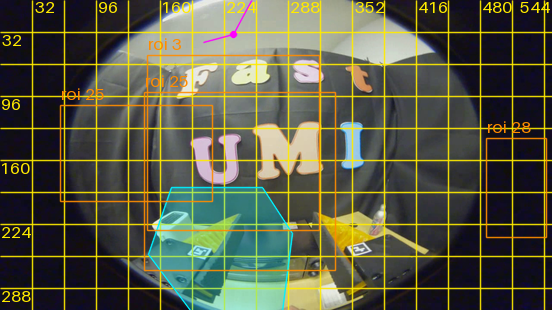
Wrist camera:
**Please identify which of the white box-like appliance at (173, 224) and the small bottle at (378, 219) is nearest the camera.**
white box-like appliance

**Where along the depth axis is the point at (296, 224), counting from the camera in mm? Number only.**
446

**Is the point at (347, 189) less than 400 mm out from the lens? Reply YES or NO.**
NO.

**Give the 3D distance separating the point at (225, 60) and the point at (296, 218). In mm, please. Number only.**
1237

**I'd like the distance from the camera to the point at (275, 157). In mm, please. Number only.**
706

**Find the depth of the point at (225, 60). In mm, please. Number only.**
643

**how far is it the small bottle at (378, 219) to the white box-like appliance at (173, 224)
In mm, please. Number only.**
913

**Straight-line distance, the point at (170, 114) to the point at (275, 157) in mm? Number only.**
749

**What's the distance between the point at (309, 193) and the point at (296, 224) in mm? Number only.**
321

